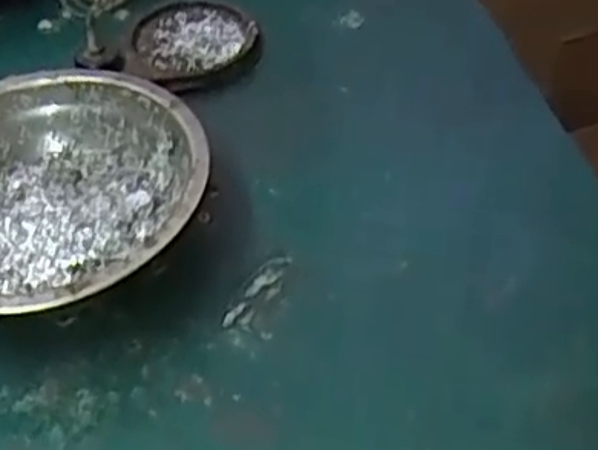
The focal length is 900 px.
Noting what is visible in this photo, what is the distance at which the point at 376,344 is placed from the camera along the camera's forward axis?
0.329 m

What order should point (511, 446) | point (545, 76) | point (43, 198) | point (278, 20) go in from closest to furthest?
1. point (511, 446)
2. point (43, 198)
3. point (278, 20)
4. point (545, 76)

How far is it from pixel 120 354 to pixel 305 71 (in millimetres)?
174

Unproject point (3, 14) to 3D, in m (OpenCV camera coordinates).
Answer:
(-0.158, -0.113, 0.463)

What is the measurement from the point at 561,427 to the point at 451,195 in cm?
11.0

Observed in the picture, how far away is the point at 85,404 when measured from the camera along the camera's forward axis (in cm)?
31.2

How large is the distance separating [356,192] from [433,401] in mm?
101

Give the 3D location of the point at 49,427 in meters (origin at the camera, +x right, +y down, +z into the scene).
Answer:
(-0.085, 0.069, 0.306)

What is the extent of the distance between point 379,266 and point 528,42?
522 millimetres

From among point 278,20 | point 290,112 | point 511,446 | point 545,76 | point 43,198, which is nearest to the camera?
point 511,446

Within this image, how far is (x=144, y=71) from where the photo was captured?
1.379ft

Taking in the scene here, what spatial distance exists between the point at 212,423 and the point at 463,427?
83 millimetres

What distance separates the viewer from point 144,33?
17.50 inches

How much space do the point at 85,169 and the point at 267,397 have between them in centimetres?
12.8

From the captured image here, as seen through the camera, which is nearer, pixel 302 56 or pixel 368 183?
pixel 368 183

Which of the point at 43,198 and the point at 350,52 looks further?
the point at 350,52

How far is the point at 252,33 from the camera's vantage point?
0.436m

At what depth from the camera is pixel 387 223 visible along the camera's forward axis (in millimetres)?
369

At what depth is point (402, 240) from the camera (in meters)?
0.361

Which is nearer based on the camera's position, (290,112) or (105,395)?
(105,395)

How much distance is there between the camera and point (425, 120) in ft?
1.355

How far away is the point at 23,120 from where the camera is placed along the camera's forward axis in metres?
0.376

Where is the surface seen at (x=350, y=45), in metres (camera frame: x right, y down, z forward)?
(0.025, -0.089, 0.442)
